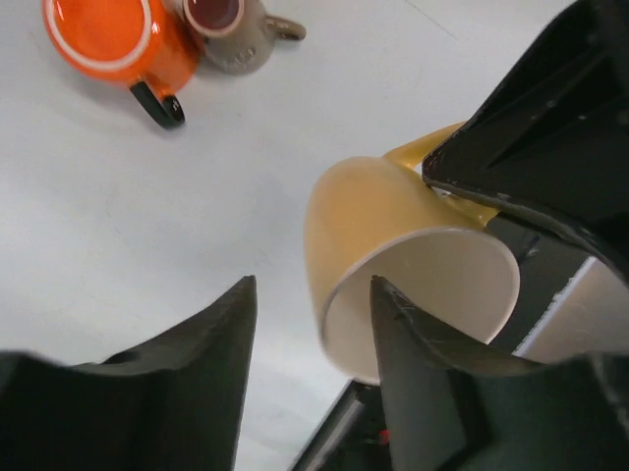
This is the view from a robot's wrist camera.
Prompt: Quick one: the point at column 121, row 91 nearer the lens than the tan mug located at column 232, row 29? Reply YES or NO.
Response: NO

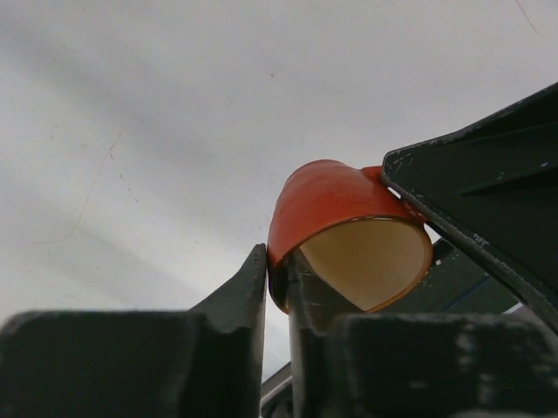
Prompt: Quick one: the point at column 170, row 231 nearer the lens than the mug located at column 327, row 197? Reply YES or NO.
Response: NO

